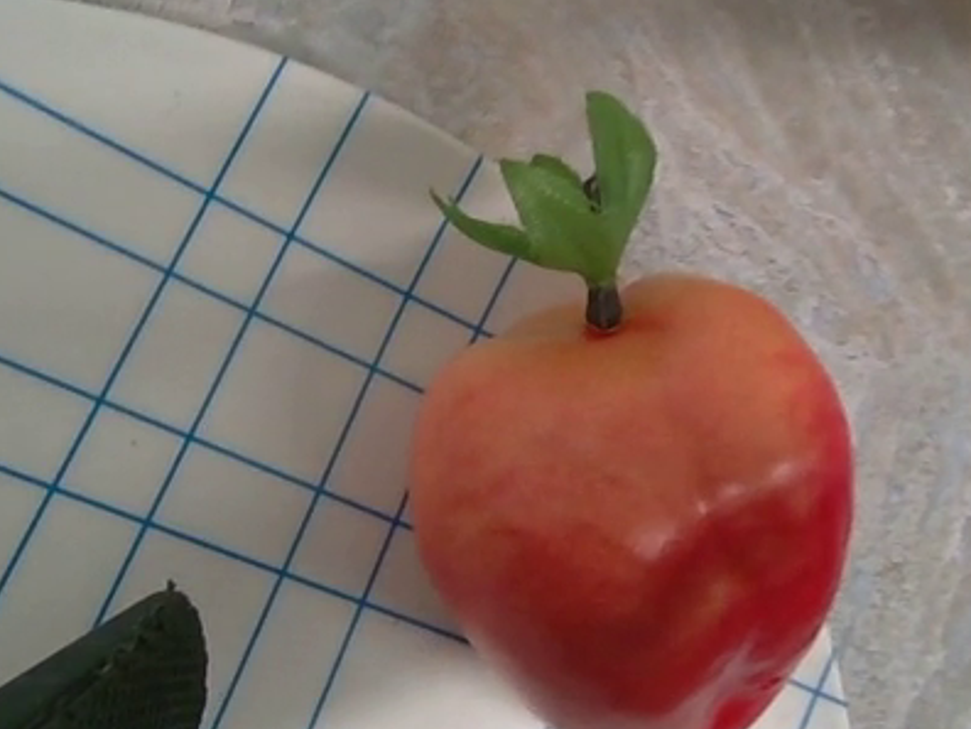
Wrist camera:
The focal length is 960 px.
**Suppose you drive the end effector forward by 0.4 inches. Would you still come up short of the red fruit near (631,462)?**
yes

